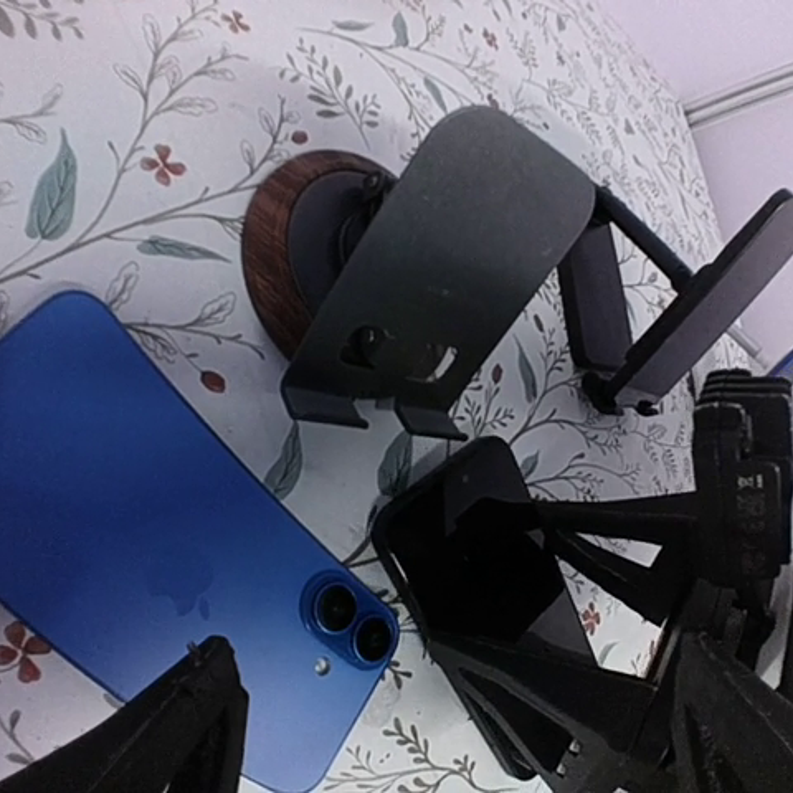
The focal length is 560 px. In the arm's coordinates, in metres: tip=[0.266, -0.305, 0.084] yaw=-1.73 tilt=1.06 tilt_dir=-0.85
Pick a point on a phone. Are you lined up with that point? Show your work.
Phone: at (96, 508)
Going straight down, the gripper lands at: (262, 628)
Offset right in the picture: about -0.048 m
Offset up in the picture: about 0.029 m
Picture right, in the arm's axes = (cos(yaw), sin(yaw)) = (cos(-1.73), sin(-1.73)) = (-0.159, -0.987)
Picture up, in the arm's axes = (-sin(yaw), cos(yaw)) = (0.987, -0.159)
Move = offset right * picture right + offset up * picture up = -0.048 * (-0.159, -0.987) + 0.029 * (0.987, -0.159) = (0.036, 0.043) m
Target = tip + move = (0.266, -0.305) + (0.036, 0.043) = (0.302, -0.262) m
Length of the move = sqrt(0.036^2 + 0.043^2) = 0.056 m
Lined up (within 0.02 m)? 0.056 >= 0.02, so no
